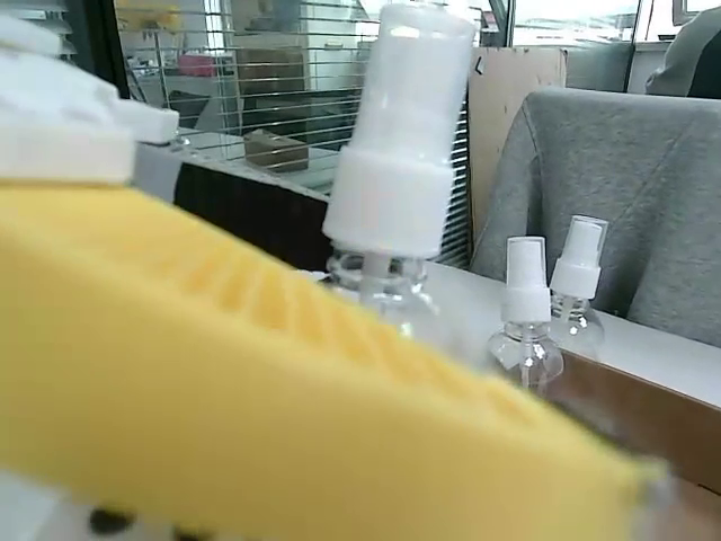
By how much does the camera's distance to pixel 668,289 exceed its distance to pixel 30,504 (millimetres)?
153 mm.
Where along the depth axis is pixel 442,315, counting from the camera (millimetres)?
487 mm.
which of pixel 606,171 and pixel 267,206 does the camera see from farther away
Pixel 606,171.
Depth reading at pixel 409,107 (millimetres)?
107 mm.
